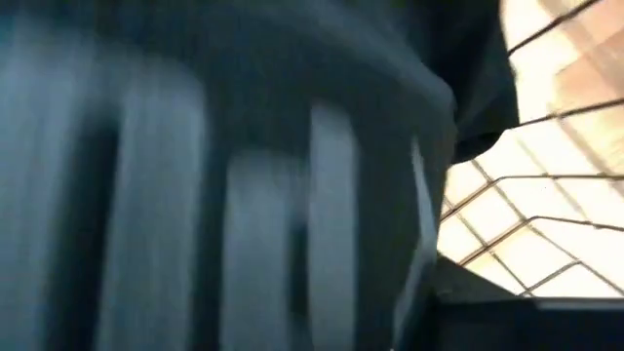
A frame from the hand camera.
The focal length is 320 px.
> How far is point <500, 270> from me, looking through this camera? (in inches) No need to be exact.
Approximately 7 inches.
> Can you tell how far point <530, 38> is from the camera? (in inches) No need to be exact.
Close to 6 inches.
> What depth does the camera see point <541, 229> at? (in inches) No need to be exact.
About 7 inches from the camera.
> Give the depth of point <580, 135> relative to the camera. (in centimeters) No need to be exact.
That's 16 centimeters.
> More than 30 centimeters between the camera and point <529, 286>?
no
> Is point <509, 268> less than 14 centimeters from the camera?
no
